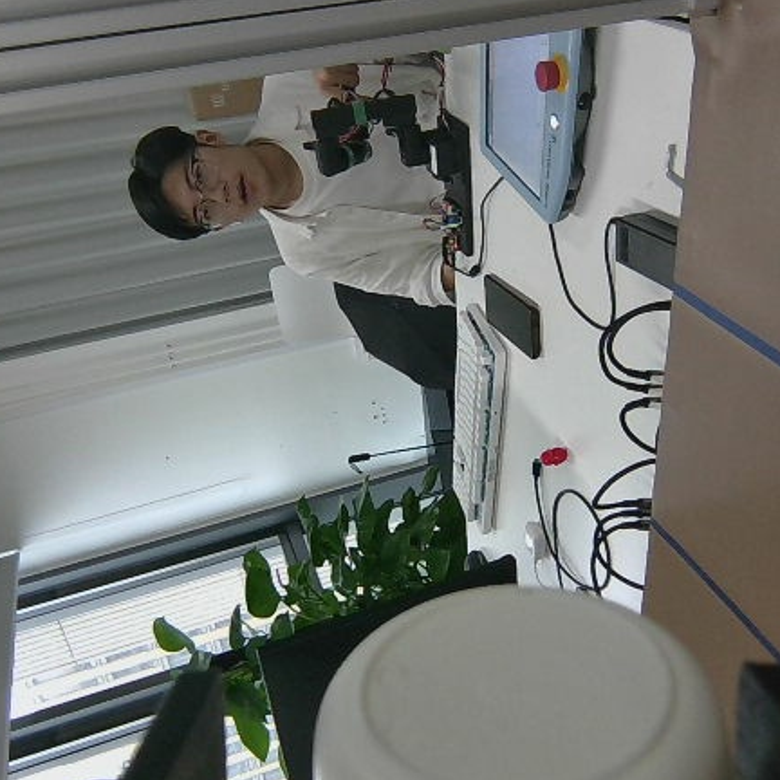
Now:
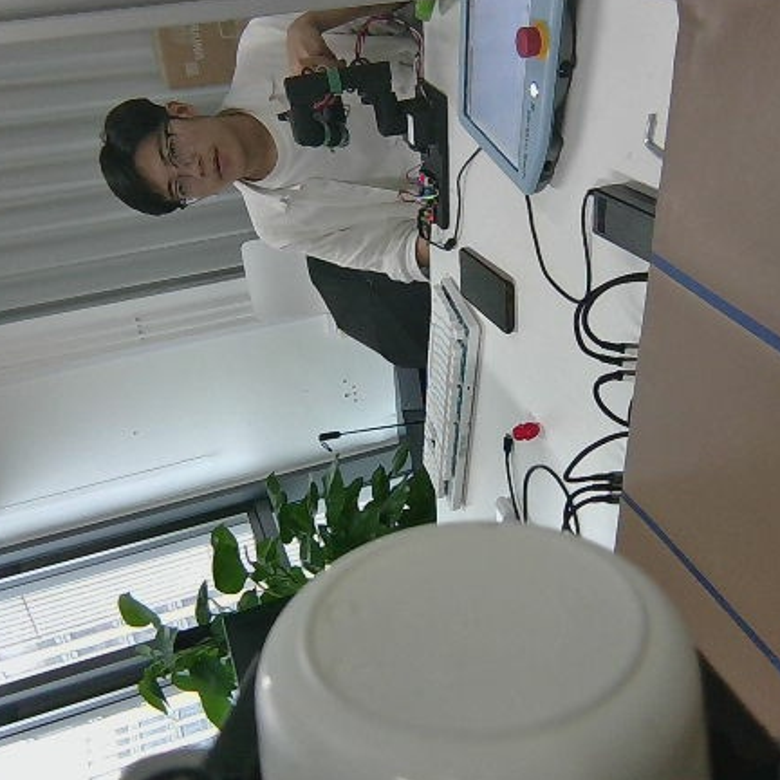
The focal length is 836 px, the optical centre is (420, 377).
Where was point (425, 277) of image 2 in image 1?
[451, 301]
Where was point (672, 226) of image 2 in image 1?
[694, 257]
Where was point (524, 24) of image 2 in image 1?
[543, 58]
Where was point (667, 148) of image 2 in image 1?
[686, 179]
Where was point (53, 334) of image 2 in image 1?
[86, 363]
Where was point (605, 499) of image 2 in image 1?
[635, 525]
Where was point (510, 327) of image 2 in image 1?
[536, 353]
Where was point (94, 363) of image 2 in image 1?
[126, 390]
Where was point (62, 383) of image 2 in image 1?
[95, 410]
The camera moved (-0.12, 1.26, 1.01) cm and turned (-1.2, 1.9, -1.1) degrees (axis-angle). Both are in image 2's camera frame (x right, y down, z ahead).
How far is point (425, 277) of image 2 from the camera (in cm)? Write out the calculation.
Match in image 1: (451, 301)
Lens distortion: small
Corrected for the turn = (451, 301) rotated by (1.2, -1.9, 1.1) degrees = (425, 284)
Parallax in y = 284 - 277 = 7 px, too small to triangulate
Depth by eye ≈ 170.0 cm
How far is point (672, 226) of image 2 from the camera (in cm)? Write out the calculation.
Match in image 1: (694, 257)
Lens distortion: small
Corrected for the turn = (694, 257) rotated by (1.2, -1.9, 1.1) degrees = (667, 245)
Parallax in y = 245 - 226 = 19 px
Pixels from centre = 245 - 377 = -132 px
Depth = (focal length * move down - pixels from centre * move ahead) / parallax = (836 * 1.26 - (-132) * 1.01) / 19 = (1053.36 - (-133.32)) / 19 = 1186.68 / 19 = 62.5 cm
